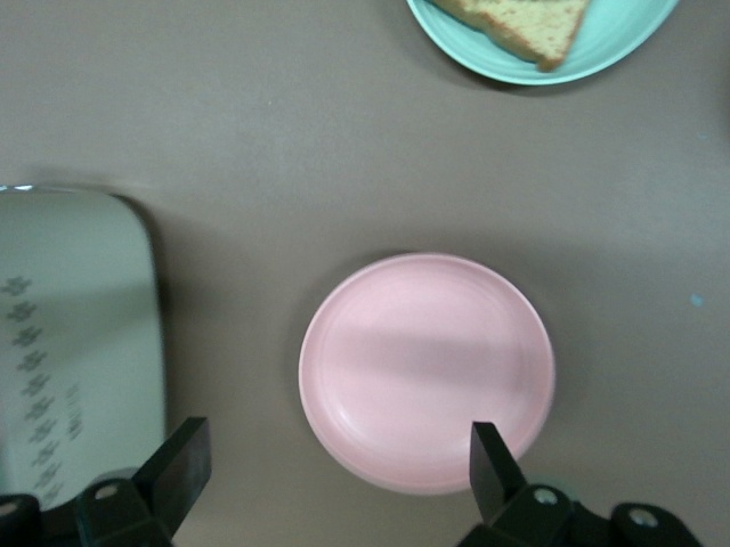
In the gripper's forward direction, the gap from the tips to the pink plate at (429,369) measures 20.1 centimeters.
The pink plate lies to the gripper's right.
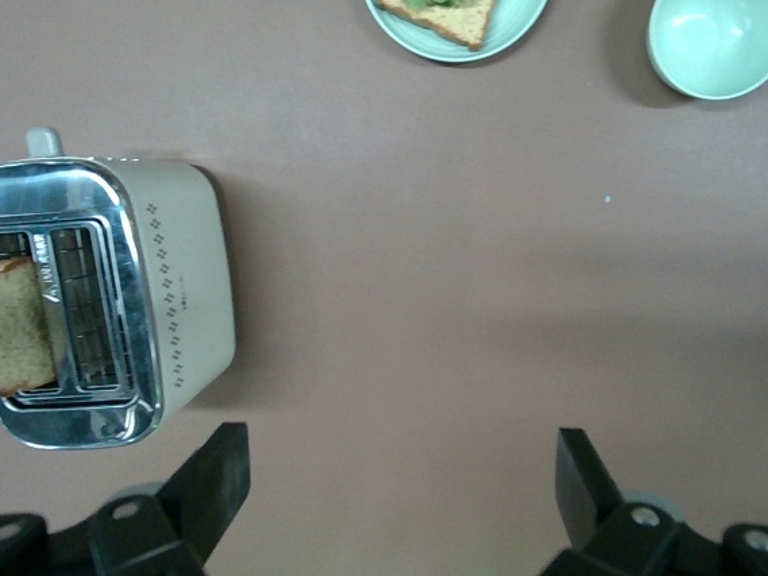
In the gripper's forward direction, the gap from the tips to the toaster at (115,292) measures 26.6 centimeters.
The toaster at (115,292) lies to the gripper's left.
